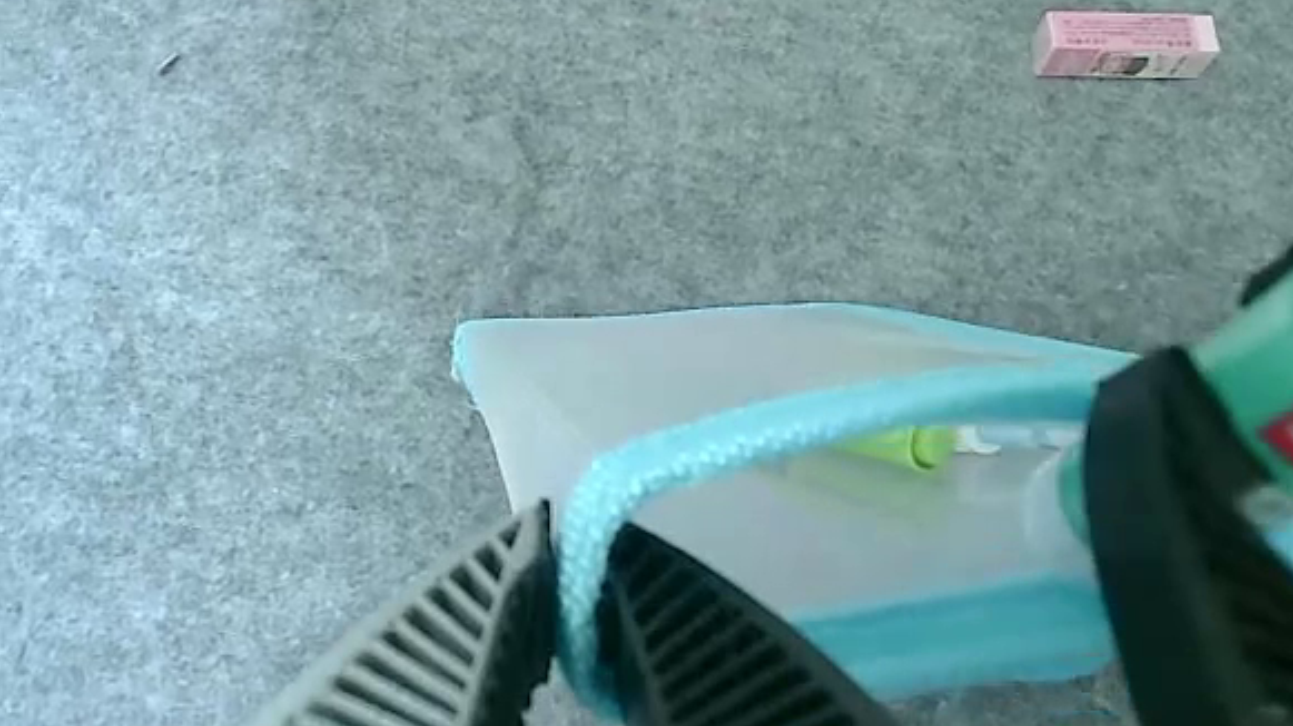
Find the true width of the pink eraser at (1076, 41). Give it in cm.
2.0 centimeters.
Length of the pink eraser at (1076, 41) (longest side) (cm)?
6.0 centimeters.
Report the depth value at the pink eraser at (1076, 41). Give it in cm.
33.4 centimeters.
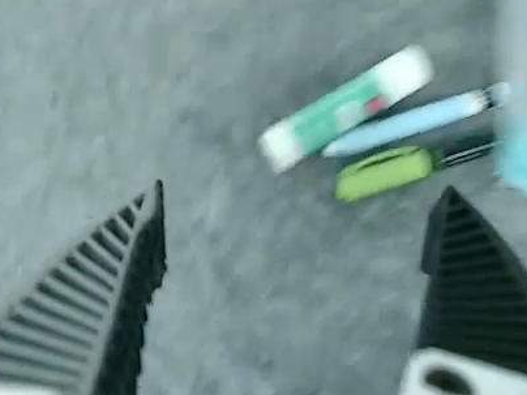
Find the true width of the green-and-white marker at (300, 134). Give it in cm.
1.9 centimeters.
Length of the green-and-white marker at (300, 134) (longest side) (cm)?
8.7 centimeters.
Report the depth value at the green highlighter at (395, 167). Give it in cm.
25.7 centimeters.
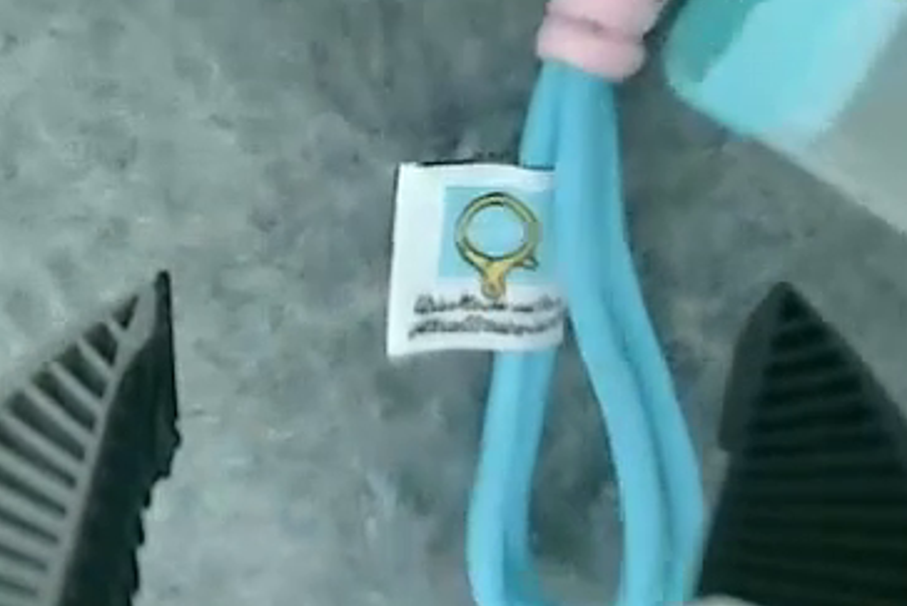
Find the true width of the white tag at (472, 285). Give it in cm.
2.4 centimeters.
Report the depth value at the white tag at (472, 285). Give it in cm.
17.3 centimeters.
